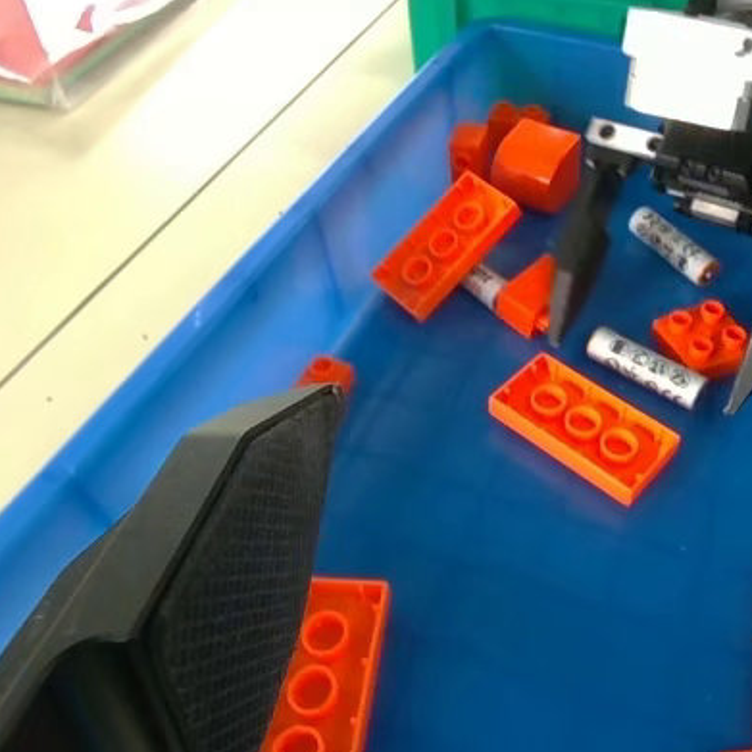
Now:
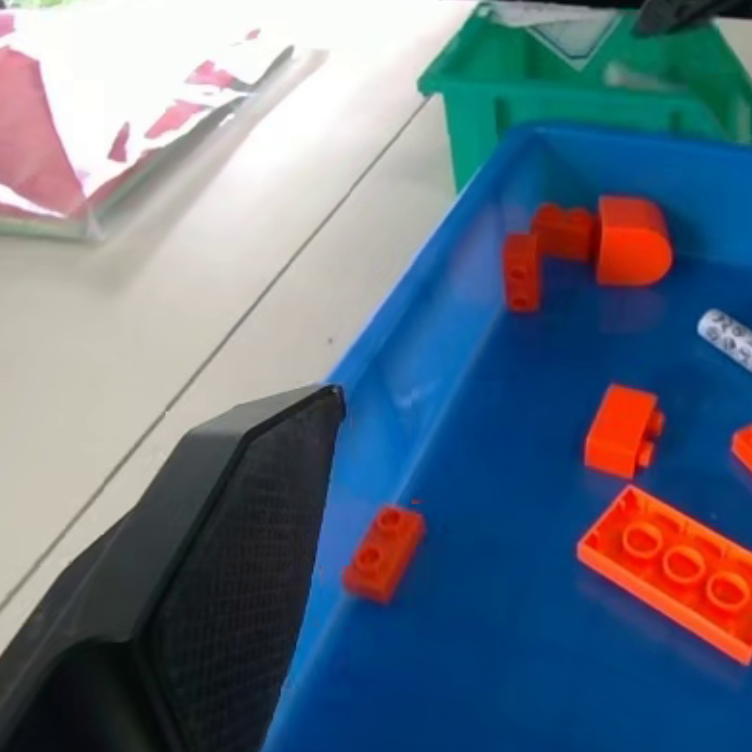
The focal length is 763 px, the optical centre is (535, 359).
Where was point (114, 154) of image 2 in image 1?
[81, 25]
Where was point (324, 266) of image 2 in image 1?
[283, 146]
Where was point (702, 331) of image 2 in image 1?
[633, 227]
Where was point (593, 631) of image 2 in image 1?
[496, 471]
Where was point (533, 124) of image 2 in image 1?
[491, 20]
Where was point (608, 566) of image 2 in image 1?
[514, 419]
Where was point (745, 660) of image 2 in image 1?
[626, 501]
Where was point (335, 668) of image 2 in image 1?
hidden
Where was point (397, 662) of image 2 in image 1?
hidden
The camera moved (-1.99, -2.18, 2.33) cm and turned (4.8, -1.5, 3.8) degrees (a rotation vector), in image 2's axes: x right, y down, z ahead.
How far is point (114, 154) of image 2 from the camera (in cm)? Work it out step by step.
Match in image 1: (81, 25)
Lens distortion: too large to triangulate
Estimated depth ~ 43.2 cm
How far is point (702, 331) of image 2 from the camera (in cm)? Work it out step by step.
Match in image 1: (633, 227)
Lens distortion: small
Without the rotation = (633, 227) rotated by (-4.8, 1.5, -3.8) degrees = (645, 285)
Shift in x = 645 - 702 = -57 px
Pixels from centre = 645 - 535 = 110 px
Depth = (focal length * move right - pixels from centre * move ahead) / shift = (763 * (-1.99) - 110 * 2.33) / (-57) = (-1518.37 - 256.3) / (-57) = -1774.67 / (-57) = 31.1 cm
